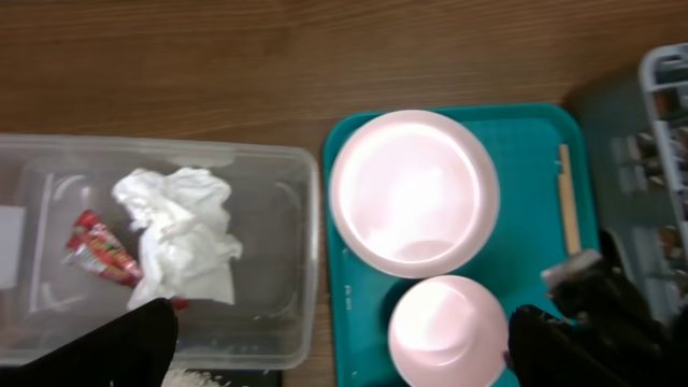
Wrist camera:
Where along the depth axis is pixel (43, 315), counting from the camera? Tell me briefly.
Maybe 36.4 cm.

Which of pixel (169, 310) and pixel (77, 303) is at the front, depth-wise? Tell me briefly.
That would be pixel (169, 310).

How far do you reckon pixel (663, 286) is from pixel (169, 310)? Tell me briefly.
It's about 43.6 cm.

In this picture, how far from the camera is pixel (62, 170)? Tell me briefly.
Roughly 37.5 cm.

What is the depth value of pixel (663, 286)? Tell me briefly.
33.6 cm, roughly.

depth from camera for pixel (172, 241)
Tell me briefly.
Roughly 31.9 cm.

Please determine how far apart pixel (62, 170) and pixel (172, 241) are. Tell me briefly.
Approximately 17.3 cm.

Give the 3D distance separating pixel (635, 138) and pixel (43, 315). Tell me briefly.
The distance is about 63.3 cm.

